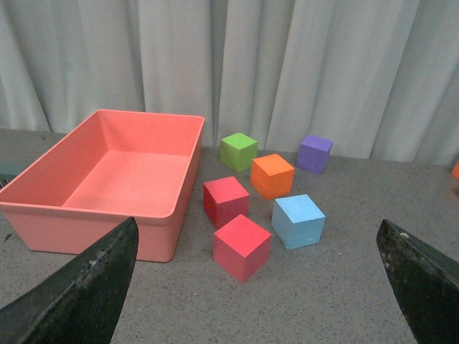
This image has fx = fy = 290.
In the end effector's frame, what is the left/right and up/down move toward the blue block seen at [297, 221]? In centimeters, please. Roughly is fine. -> 9 right, 21 down
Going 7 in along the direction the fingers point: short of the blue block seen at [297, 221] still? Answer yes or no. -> yes
